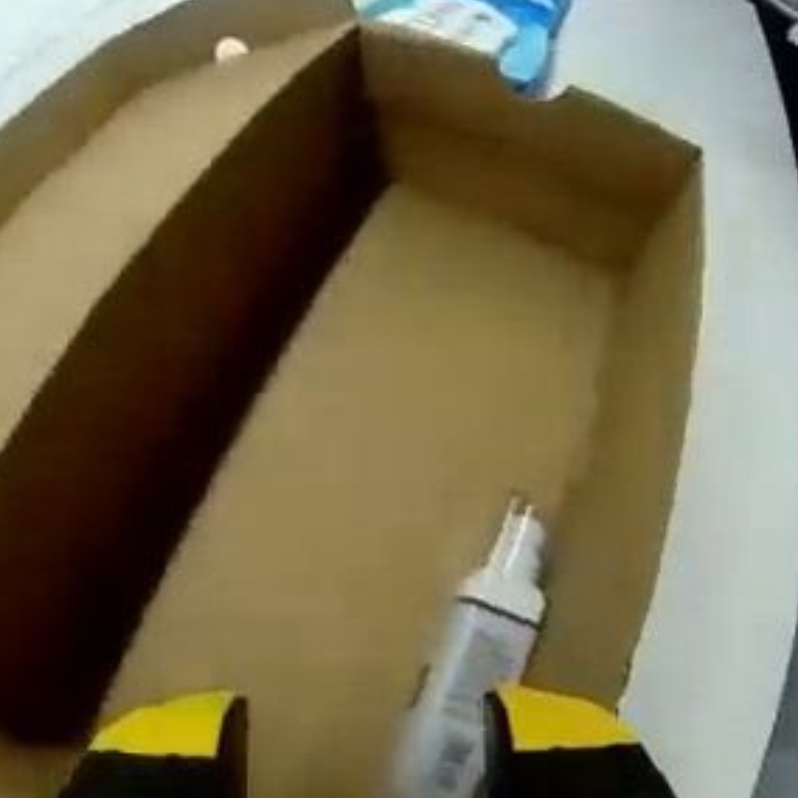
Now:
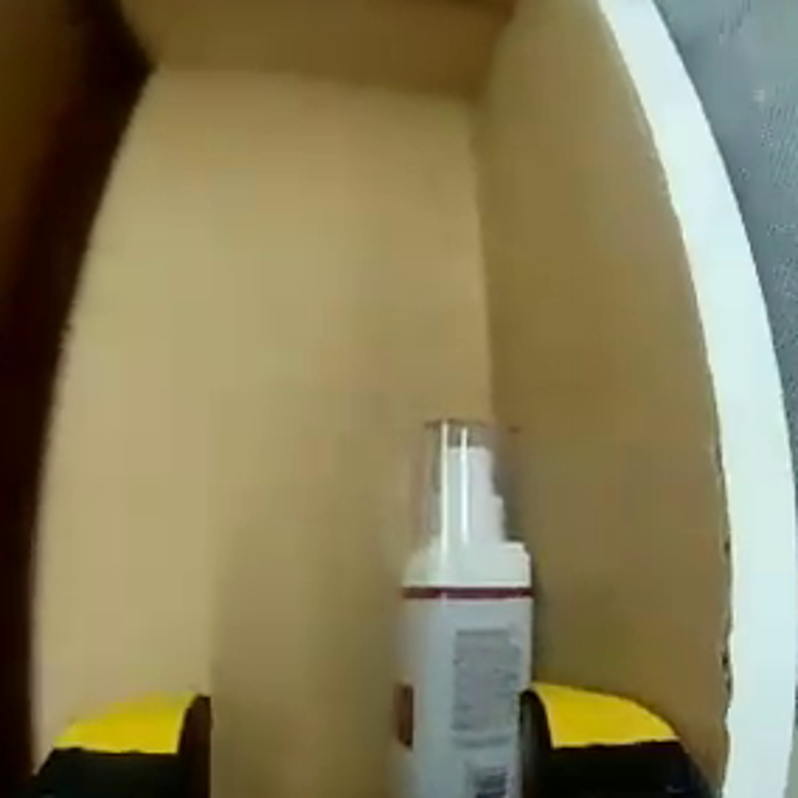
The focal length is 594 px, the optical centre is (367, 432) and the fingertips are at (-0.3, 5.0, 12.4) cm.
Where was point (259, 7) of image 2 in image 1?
[481, 162]
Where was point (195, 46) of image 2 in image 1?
[428, 172]
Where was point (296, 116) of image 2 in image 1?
[488, 253]
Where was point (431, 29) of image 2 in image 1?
[602, 214]
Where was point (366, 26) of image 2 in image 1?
[555, 198]
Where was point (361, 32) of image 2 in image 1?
[550, 201]
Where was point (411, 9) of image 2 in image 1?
[589, 196]
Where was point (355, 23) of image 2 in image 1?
[547, 194]
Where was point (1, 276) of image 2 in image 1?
[245, 307]
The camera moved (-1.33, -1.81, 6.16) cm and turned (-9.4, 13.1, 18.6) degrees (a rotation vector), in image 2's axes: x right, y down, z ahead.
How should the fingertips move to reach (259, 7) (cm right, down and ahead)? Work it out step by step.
Same point in image 1: (481, 162)
Lens distortion: too large to triangulate
Depth by eye ≈ 16.0 cm
Right of the camera ≈ -3.6 cm
Down from the camera ≈ -14.3 cm
From the fingertips = (right, down, depth) − fingertips = (-3.6, -14.3, 16.0) − (-0.3, 5.0, 12.4) = (-3.3, -19.3, 3.6) cm
Between the fingers? no
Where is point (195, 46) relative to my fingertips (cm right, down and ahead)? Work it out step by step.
Same point in image 1: (428, 172)
Lens distortion: too large to triangulate
Depth by eye ≈ 17.4 cm
Right of the camera ≈ -6.2 cm
Down from the camera ≈ -13.9 cm
From the fingertips = (right, down, depth) − fingertips = (-6.2, -13.9, 17.4) − (-0.3, 5.0, 12.4) = (-5.9, -18.9, 5.0) cm
Between the fingers? no
